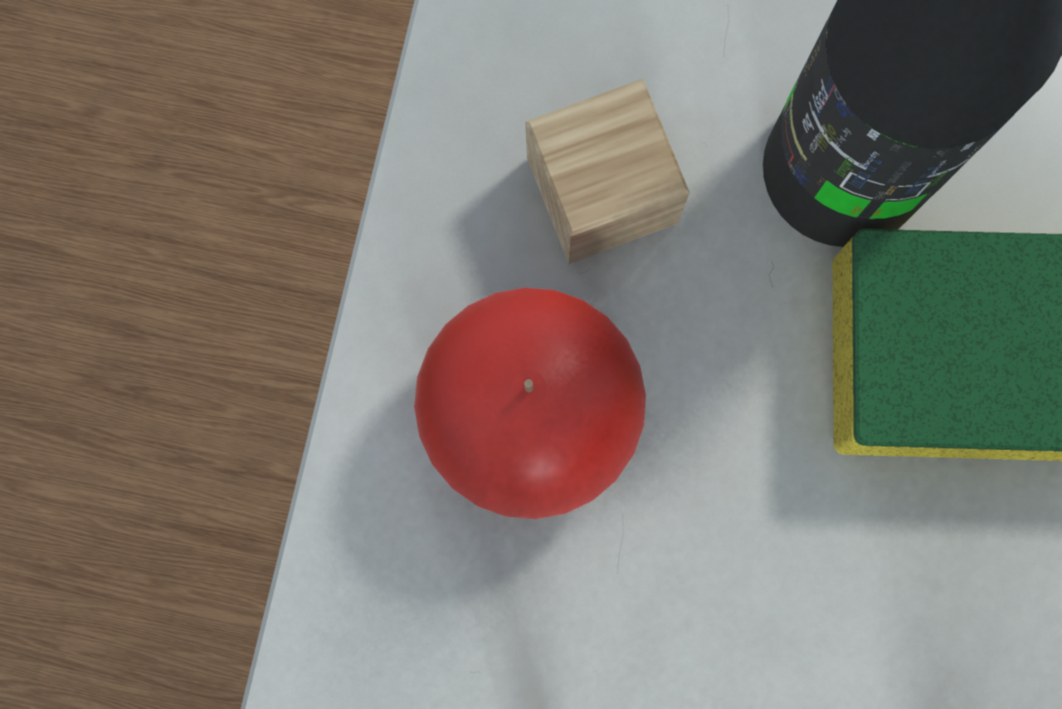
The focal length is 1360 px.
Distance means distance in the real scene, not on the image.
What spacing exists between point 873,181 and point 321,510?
219 millimetres

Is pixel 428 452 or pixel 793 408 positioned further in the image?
pixel 793 408

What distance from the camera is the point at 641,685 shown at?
1.548ft

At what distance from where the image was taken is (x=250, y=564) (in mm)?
1375

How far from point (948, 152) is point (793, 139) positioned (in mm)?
67

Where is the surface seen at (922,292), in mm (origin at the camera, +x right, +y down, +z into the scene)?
(130, -21, 454)

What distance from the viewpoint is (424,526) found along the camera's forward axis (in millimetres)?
482

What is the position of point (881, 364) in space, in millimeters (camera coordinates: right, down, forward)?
(116, 3, 450)

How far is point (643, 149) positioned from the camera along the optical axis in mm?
459

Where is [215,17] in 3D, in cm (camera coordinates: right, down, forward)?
(-34.1, -36.4, 147.1)

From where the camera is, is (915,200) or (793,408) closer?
(915,200)

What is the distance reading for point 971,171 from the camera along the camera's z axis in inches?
19.72

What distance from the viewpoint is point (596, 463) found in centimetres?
42.7

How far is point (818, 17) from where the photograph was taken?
20.13 inches

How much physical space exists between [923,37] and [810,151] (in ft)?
0.307

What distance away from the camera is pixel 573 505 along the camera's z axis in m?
0.439

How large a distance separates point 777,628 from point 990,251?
148mm

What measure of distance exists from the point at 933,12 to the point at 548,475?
6.95 inches

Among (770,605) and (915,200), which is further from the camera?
(770,605)

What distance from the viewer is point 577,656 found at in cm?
47.4

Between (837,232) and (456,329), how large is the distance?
0.470 ft
